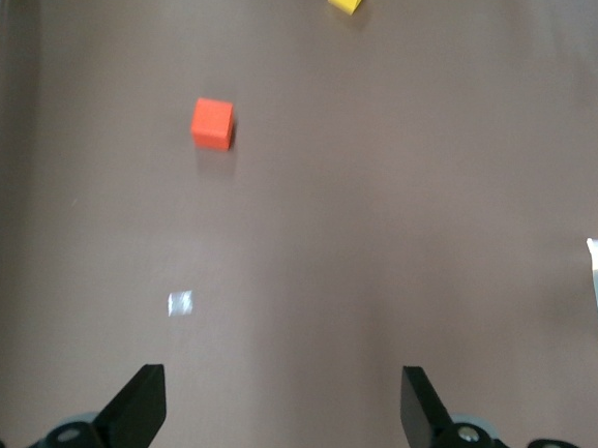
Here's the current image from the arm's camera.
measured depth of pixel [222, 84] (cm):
62.1
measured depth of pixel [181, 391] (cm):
51.6
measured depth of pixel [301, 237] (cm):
58.3
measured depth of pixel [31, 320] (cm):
51.3
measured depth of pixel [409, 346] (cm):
56.7
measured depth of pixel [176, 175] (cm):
57.9
